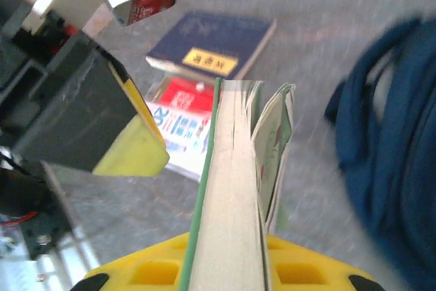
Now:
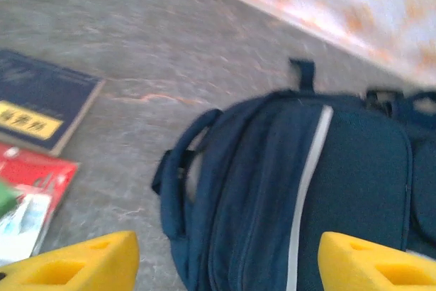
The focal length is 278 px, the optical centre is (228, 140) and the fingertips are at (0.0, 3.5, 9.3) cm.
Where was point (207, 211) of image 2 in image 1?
[407, 116]
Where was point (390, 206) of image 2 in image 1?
out of view
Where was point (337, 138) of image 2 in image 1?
out of view
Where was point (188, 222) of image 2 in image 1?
[373, 143]
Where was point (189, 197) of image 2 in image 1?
[376, 114]
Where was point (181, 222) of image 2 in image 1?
[364, 143]
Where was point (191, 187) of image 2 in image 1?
[379, 103]
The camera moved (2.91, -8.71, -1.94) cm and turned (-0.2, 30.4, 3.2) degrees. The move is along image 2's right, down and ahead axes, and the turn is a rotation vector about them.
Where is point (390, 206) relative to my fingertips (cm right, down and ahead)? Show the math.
In image 1: out of view, so can't triangulate
Estimated depth ≈ 28.0 cm
Right of the camera ≈ 16.6 cm
Down from the camera ≈ 6.8 cm
From the fingertips = (right, down, depth) − fingertips = (16.6, 6.8, 28.0) − (0.0, 3.5, 9.3) = (16.6, 3.3, 18.7) cm
If I closed now, would that point be between the fingertips? no
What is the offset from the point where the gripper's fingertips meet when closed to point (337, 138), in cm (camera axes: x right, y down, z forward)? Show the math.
In image 1: out of view, so can't triangulate
Estimated depth ≈ 29.7 cm
Right of the camera = (x − centre x) × depth / focal length = (337 − 228) × 29.7 / 278 = 11.6 cm
Down from the camera = (y − centre y) × depth / focal length = (138 − 140) × 29.7 / 278 = -0.2 cm
From the fingertips = (right, down, depth) − fingertips = (11.6, -0.2, 29.7) − (0.0, 3.5, 9.3) = (11.6, -3.7, 20.4) cm
If I closed now, would that point be between the fingertips? no
